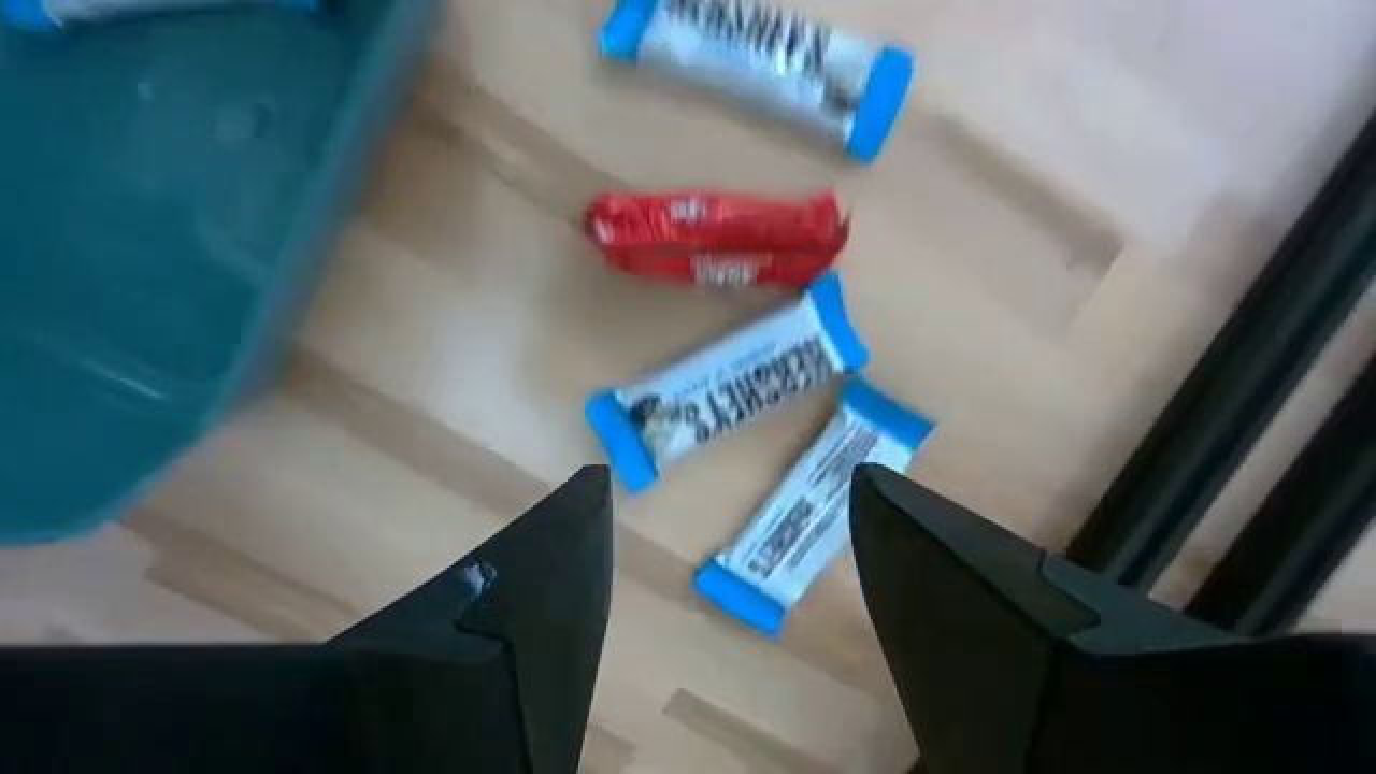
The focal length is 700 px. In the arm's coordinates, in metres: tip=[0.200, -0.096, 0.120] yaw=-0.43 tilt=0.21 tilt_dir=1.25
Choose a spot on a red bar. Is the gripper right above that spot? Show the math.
Red bar: at (717, 233)
Going straight down, the gripper lands at: (726, 384)
Gap right in the picture ≈ -0.003 m
Gap up in the picture ≈ 0.048 m
Picture right, in the arm's axes = (cos(yaw), sin(yaw)) = (cos(-0.43), sin(-0.43)) = (0.909, -0.417)
Picture up, in the arm's axes = (-sin(yaw), cos(yaw)) = (0.417, 0.909)
Move = gap right × picture right + gap up × picture up = -0.003 × (0.909, -0.417) + 0.048 × (0.417, 0.909) = (0.017, 0.045) m
New position = tip + move = (0.200, -0.096) + (0.017, 0.045) = (0.217, -0.051) m
Length of the move = √(0.017² + 0.045²) = 0.048 m
Lined up (within 0.02 m)? 0.048 ≥ 0.02, so no
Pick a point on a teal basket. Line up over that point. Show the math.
Teal basket: at (149, 237)
Going straight down, the gripper lands at: (726, 384)
Gap right in the picture ≈ -0.183 m
Gap up in the picture ≈ 0.046 m
Picture right, in the arm's axes = (cos(yaw), sin(yaw)) = (cos(-0.43), sin(-0.43)) = (0.909, -0.417)
Picture up, in the arm's axes = (-sin(yaw), cos(yaw)) = (0.417, 0.909)
Move = gap right × picture right + gap up × picture up = -0.183 × (0.909, -0.417) + 0.046 × (0.417, 0.909) = (-0.147, 0.118) m
New position = tip + move = (0.200, -0.096) + (-0.147, 0.118) = (0.053, 0.022) m
Length of the move = √((-0.147)² + 0.118²) = 0.189 m
Lined up to begin with (within 0.02 m)? 0.189 ≥ 0.02, so no
